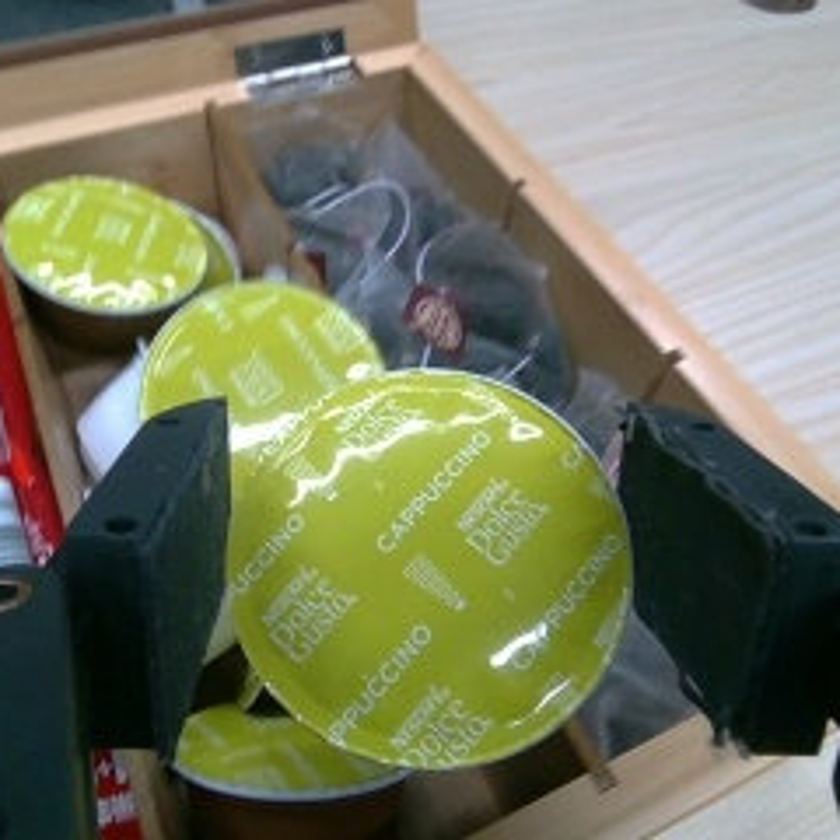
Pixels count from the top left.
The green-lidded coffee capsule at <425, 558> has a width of 1.8 in.
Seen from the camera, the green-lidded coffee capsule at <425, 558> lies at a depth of 3.3 in.
